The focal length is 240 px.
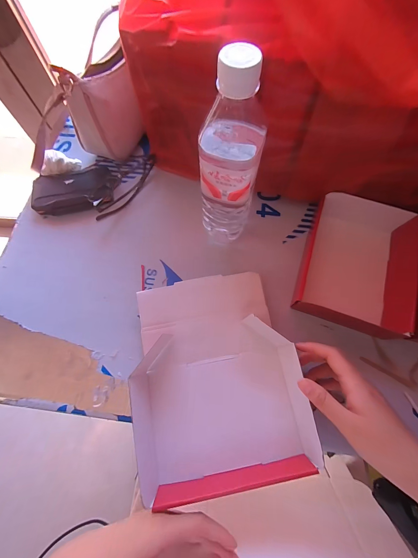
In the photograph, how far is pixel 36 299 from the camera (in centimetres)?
34.1

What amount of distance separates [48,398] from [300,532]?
34.2cm

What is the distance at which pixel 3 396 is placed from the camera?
0.300 metres

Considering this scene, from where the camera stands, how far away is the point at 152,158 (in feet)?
1.346

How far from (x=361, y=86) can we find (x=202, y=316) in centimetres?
29.7

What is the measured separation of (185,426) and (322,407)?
0.528ft

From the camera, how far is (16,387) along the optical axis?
303mm

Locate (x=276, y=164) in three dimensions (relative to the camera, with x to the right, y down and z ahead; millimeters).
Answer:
(105, -177, 372)

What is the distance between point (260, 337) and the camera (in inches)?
12.42

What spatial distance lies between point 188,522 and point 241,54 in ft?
1.301

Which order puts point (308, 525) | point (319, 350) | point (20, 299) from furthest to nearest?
point (20, 299) → point (308, 525) → point (319, 350)

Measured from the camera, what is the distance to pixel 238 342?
318mm

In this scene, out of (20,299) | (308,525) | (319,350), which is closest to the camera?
(319,350)

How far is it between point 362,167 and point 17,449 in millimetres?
1347

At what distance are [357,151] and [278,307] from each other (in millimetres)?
213

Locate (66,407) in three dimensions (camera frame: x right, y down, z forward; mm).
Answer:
(-173, 156, 293)

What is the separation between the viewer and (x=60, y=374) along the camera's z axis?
307mm

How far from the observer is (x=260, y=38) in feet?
0.809

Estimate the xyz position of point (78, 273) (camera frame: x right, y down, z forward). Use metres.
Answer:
(-0.194, -0.008, 0.358)

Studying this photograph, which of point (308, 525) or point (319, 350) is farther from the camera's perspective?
point (308, 525)

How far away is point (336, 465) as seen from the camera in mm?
373

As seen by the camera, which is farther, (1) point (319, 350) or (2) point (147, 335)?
(2) point (147, 335)
